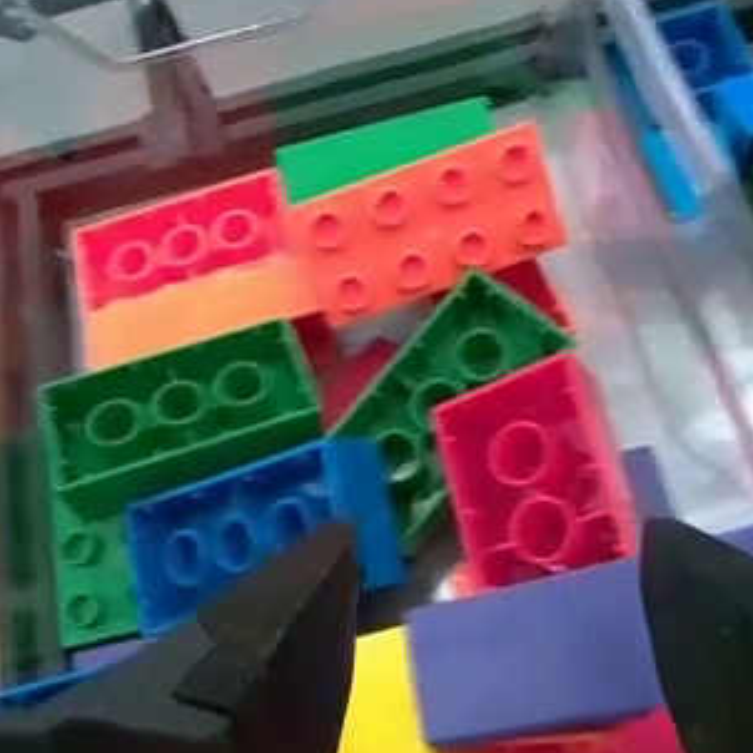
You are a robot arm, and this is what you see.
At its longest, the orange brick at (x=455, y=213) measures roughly 65 millimetres.
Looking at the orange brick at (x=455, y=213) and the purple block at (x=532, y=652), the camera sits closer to the purple block.
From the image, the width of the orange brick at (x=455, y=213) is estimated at 31 millimetres.
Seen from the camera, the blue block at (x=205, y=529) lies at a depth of 188 millimetres.
